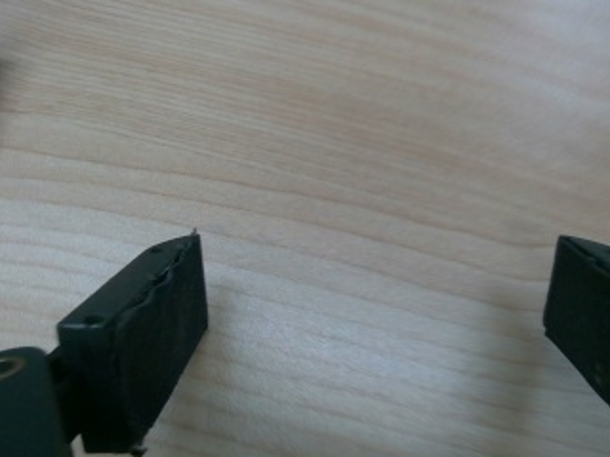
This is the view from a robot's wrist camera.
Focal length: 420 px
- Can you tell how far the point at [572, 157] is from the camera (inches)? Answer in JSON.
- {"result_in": 4.9}
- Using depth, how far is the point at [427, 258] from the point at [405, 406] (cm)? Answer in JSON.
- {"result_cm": 3.8}
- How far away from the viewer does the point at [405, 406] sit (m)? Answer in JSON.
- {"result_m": 0.094}
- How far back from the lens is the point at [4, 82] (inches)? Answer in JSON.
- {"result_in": 5.6}
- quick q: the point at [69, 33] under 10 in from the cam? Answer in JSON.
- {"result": true}
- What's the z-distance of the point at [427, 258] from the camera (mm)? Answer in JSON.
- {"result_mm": 110}
